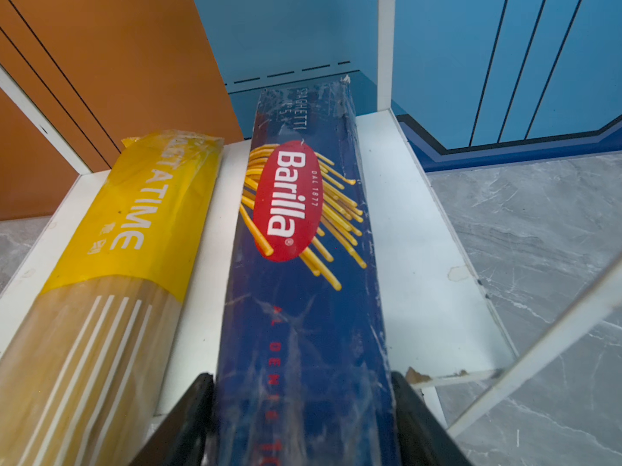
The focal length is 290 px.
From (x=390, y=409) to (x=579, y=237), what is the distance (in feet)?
1.20

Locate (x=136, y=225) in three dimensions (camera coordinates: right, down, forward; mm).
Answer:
(-96, -4, 158)

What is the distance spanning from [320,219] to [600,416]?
0.923 feet

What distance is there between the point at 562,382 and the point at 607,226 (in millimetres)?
186

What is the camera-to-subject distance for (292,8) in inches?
11.94

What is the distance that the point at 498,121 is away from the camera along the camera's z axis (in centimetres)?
39.3

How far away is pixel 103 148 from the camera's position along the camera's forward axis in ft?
1.45

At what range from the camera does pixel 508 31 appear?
316 mm

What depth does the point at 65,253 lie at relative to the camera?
0.16m

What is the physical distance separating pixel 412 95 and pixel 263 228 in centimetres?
33.2

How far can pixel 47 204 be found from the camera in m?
0.53

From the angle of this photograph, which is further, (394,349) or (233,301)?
(394,349)

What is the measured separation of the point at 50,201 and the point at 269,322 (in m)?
0.64

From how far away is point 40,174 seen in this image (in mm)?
481

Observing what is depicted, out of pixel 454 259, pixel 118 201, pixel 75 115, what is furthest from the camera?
pixel 75 115

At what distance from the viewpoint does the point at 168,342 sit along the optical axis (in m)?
0.14

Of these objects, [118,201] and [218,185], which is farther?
[218,185]

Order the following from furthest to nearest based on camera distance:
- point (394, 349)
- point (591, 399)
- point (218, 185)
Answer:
point (591, 399)
point (218, 185)
point (394, 349)

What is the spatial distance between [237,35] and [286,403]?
359mm

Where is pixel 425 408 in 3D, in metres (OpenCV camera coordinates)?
(0.030, 0.043, 0.079)

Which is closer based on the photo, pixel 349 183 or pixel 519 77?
pixel 349 183

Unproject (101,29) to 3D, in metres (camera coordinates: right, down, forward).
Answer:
(-0.241, -0.220, 0.320)

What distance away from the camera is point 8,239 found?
49.8cm
